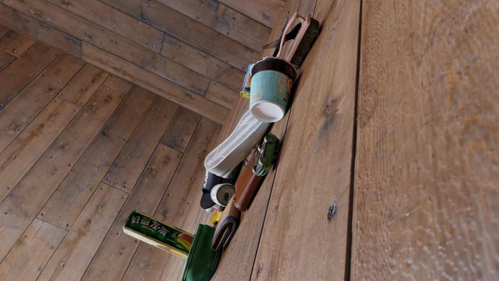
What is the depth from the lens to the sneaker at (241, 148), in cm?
93.1
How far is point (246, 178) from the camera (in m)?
0.748
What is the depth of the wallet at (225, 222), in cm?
80.0
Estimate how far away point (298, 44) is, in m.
0.833
